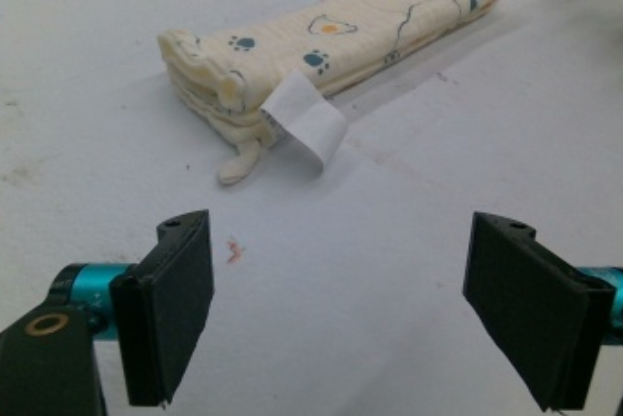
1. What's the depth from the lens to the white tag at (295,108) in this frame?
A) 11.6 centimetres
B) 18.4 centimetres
B) 18.4 centimetres
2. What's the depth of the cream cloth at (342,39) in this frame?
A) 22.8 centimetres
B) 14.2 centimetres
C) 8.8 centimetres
A) 22.8 centimetres
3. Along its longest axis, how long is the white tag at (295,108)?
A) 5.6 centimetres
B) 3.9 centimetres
B) 3.9 centimetres
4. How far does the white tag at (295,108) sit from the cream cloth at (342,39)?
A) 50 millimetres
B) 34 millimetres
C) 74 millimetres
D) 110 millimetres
C) 74 millimetres
